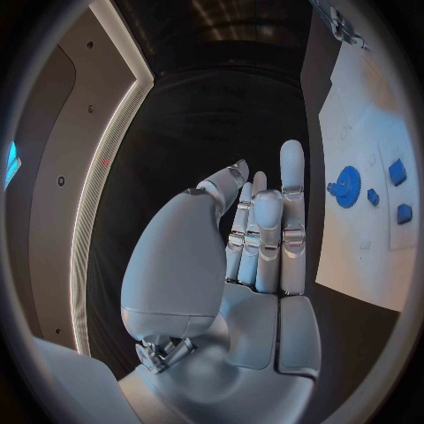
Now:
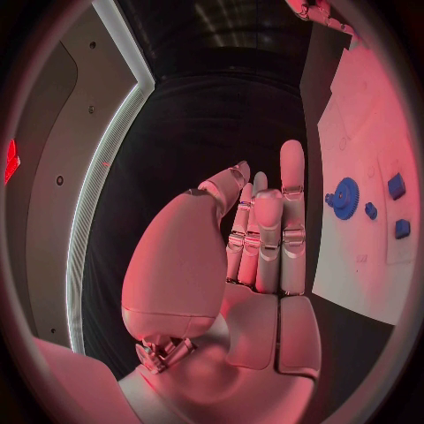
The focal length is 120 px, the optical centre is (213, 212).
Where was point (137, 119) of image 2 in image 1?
[136, 117]
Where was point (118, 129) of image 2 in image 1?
[118, 127]
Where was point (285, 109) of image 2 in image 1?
[286, 101]
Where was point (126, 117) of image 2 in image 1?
[126, 115]
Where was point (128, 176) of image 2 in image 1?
[129, 173]
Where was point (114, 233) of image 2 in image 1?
[117, 231]
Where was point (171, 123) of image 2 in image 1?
[171, 118]
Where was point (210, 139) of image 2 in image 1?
[211, 132]
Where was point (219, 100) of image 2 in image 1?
[219, 94]
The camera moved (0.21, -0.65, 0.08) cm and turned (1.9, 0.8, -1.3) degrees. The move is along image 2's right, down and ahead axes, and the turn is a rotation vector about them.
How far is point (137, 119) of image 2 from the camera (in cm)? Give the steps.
In image 1: (136, 117)
Lens distortion: too large to triangulate
Depth: about 118.4 cm
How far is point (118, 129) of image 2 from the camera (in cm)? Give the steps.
In image 1: (118, 127)
Lens distortion: too large to triangulate
Depth: about 115.7 cm
